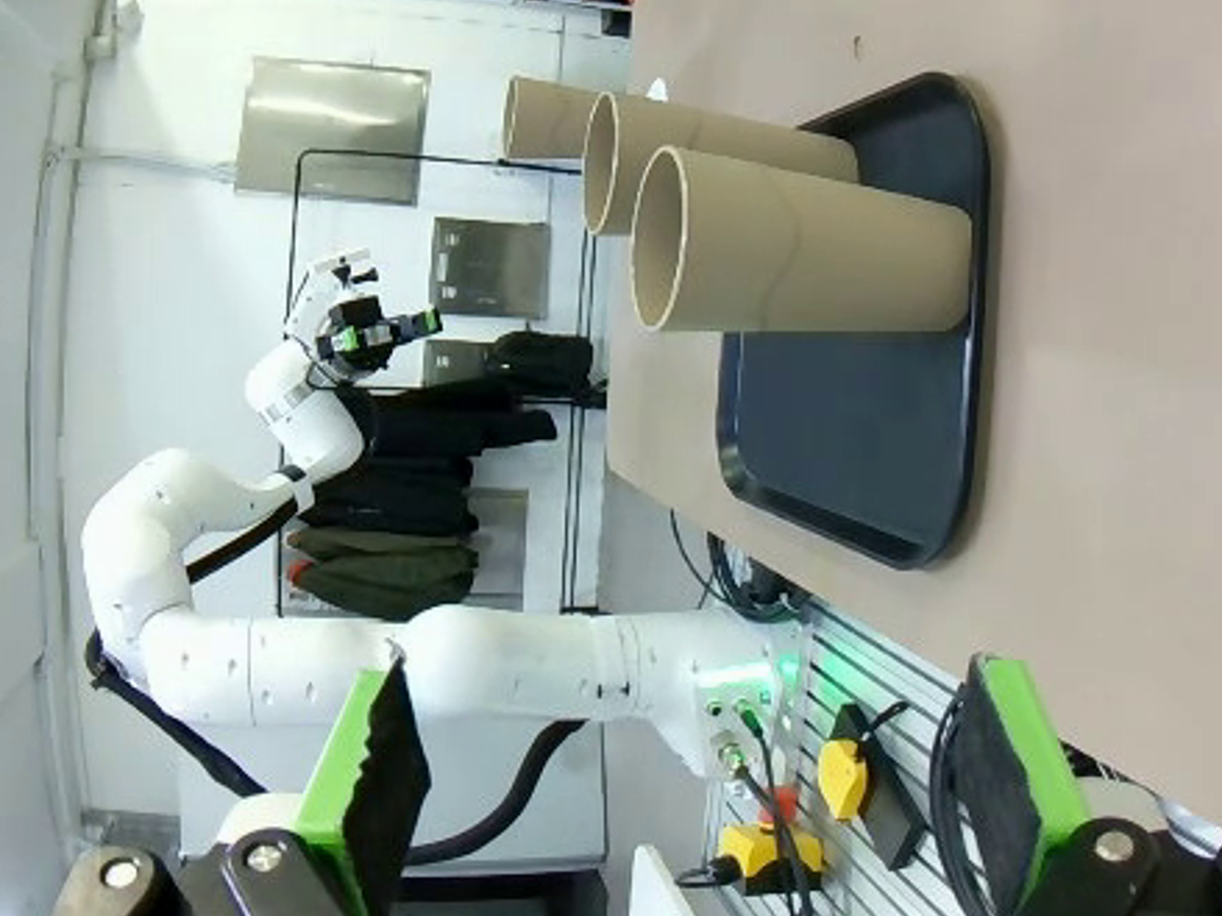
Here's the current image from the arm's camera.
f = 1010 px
> Which is farther away in this picture, the black tray or the cup at (747, 246)?
black tray
> How far apart, point to point, are the cup at (747, 246) and the black tray at (844, 427) (centimetres)? Just the number.
21.5
> I'd like to know the width of the cup at (747, 246). Answer in centimetres. Just the number.
7.1
